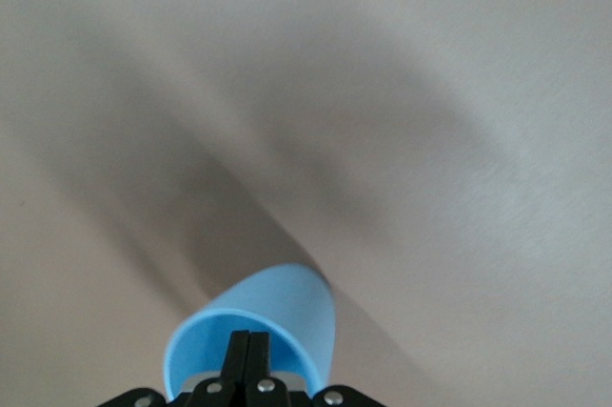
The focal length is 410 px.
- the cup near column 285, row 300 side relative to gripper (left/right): right
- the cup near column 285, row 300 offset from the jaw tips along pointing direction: 4.1 cm
